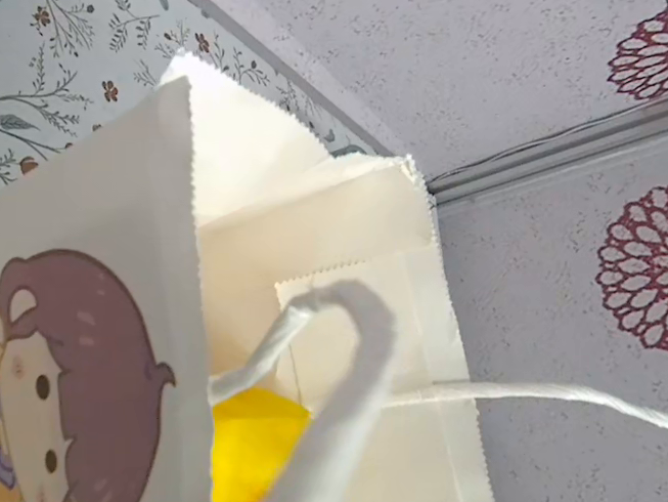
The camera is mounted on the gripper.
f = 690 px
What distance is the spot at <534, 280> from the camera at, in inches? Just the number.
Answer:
39.1
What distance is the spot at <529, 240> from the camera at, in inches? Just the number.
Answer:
39.7
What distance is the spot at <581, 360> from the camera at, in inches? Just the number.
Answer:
36.8
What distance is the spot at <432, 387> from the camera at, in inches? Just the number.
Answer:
8.9
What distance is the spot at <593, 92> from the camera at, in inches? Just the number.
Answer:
36.3
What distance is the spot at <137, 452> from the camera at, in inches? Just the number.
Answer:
5.2
